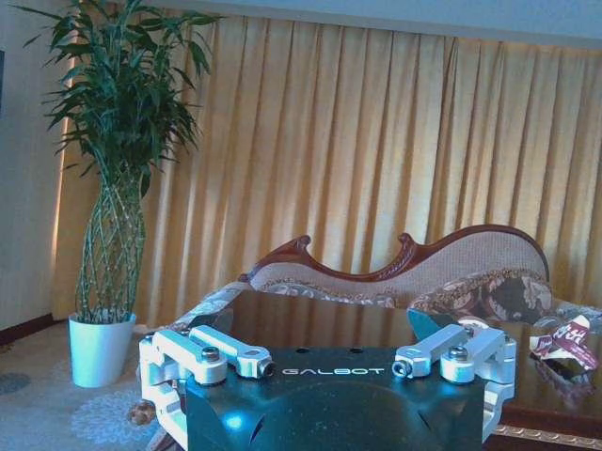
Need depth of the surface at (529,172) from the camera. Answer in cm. 256.4cm
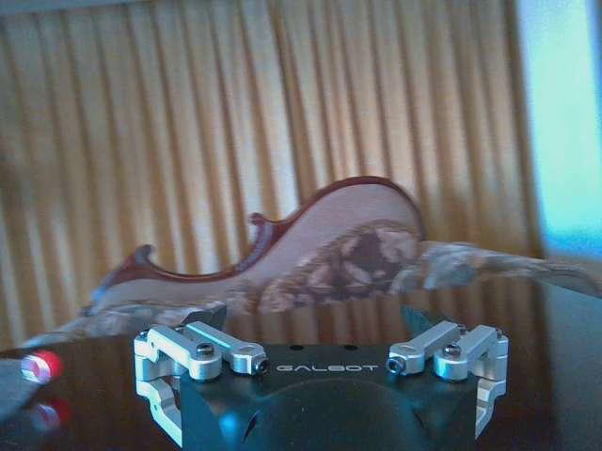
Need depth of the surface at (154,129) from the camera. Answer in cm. 227.0cm
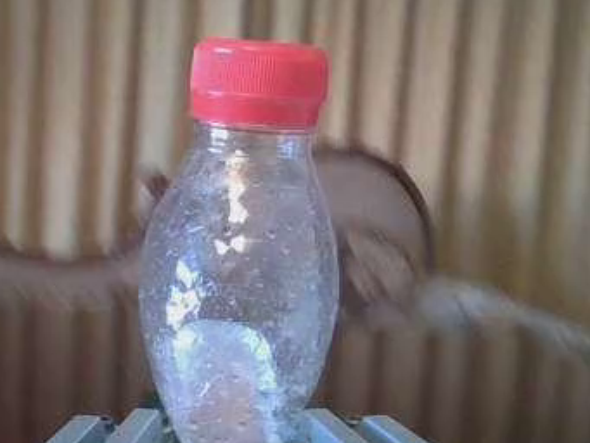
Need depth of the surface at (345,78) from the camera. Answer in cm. 254.1cm
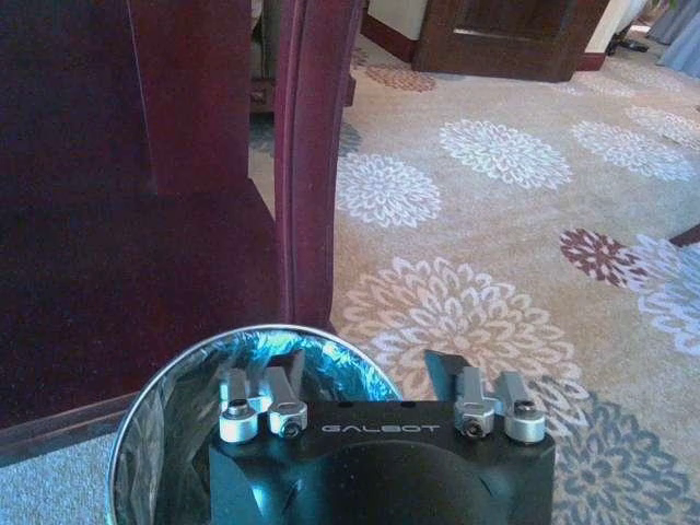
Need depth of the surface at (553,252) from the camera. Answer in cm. 100.9cm
